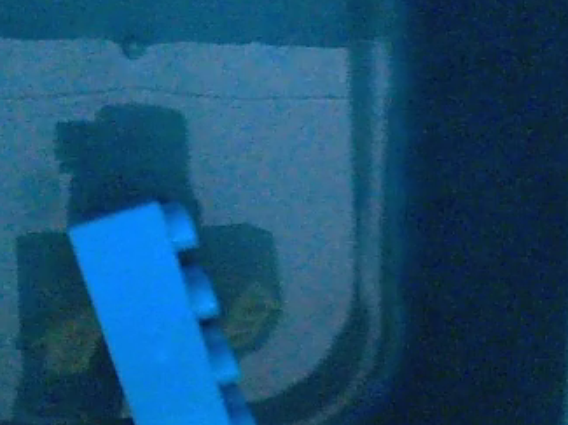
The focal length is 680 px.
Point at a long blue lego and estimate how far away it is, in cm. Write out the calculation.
Position in the image: (156, 306)
Opposite edges: (116, 368), (218, 332)
Apparent size = √((218 - 116)² + (368 - 332)²) = 108 px
True size ≈ 2.4 cm
Depth = focal length × true size / apparent size = 680 × 2.4 / 108 = 15.1 cm
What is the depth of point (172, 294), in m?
0.142
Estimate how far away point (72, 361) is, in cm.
16.9
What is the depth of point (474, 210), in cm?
15.5
